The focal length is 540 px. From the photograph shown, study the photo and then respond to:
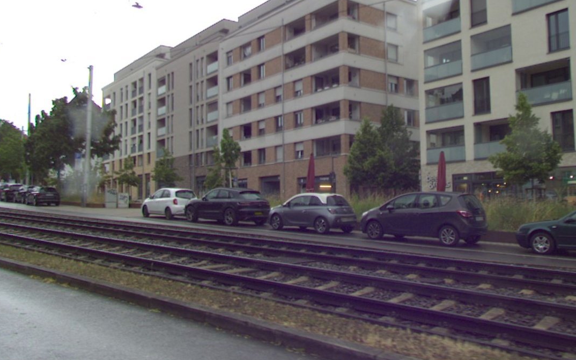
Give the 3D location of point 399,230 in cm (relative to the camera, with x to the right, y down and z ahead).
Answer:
(351, 155, 1687)

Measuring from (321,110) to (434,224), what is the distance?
34.1 meters

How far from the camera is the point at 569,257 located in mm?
13509

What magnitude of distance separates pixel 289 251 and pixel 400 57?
131 ft

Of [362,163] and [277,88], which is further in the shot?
[277,88]

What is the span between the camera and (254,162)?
55.6 m

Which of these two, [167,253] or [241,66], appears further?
[241,66]

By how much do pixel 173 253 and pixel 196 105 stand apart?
56.6 m

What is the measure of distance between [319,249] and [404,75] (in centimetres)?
3962

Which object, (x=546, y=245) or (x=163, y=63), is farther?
(x=163, y=63)

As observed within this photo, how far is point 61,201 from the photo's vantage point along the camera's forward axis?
48.5 metres

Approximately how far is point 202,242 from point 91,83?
33.3 metres

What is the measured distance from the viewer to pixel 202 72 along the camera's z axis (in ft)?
214

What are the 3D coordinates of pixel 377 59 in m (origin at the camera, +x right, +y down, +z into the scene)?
(8.03, -10.52, 47.67)

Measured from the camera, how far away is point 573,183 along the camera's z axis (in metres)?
78.5

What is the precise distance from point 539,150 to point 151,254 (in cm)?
1796

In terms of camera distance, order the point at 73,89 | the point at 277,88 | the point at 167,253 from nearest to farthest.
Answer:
the point at 167,253 < the point at 73,89 < the point at 277,88

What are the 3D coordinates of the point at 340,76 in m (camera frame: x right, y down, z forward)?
(4.44, -8.53, 45.21)

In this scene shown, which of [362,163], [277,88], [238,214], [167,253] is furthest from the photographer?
[277,88]

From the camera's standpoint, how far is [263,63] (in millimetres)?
54608

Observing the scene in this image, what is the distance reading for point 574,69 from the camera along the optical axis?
2938 centimetres

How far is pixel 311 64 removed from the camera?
48.3 metres

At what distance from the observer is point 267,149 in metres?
53.8
